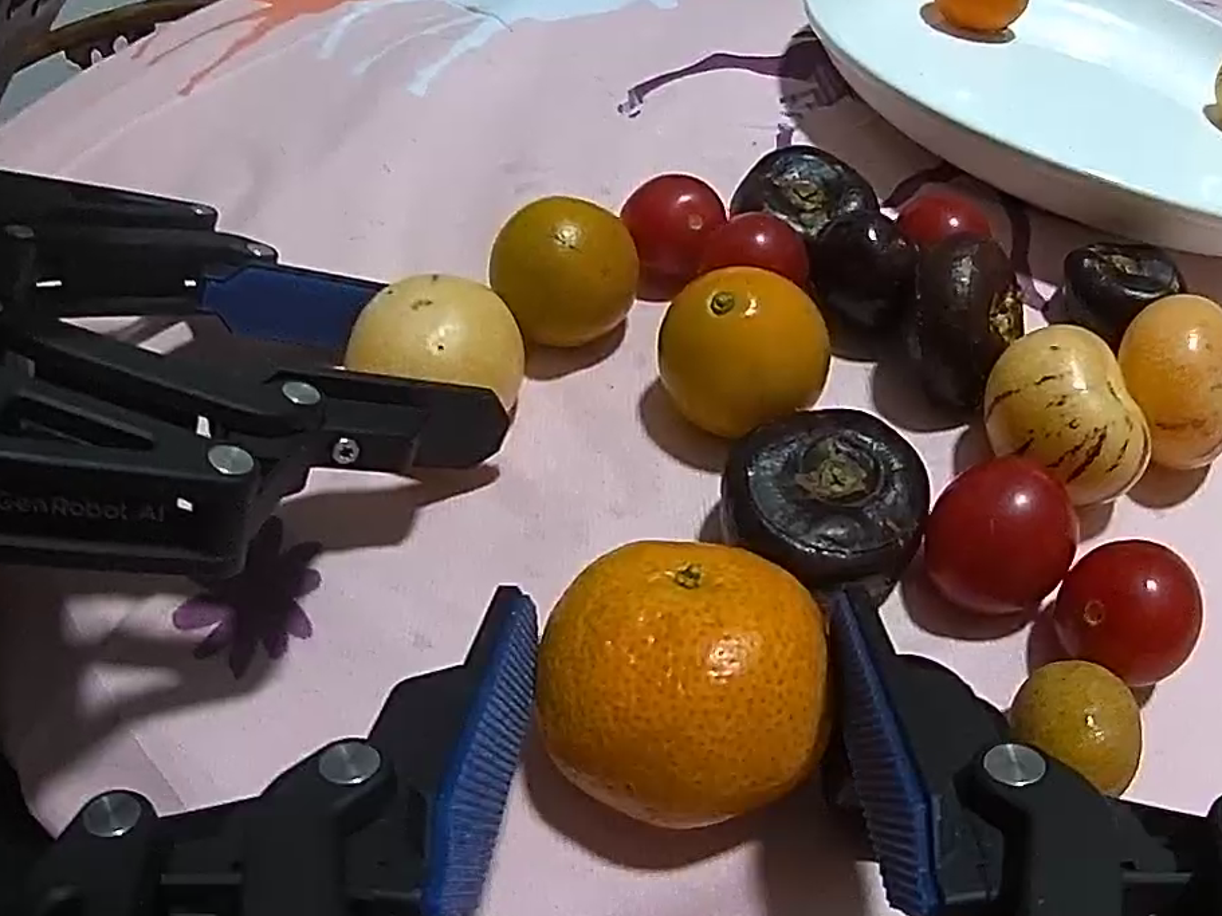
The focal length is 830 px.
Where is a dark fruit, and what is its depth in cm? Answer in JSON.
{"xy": [825, 492], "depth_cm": 15.5}
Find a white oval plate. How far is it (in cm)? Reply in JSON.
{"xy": [1085, 111], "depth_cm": 30.5}
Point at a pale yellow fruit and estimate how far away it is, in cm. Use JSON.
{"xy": [429, 329], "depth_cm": 17.0}
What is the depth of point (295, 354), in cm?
20.1
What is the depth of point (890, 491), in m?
0.16
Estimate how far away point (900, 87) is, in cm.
23.9
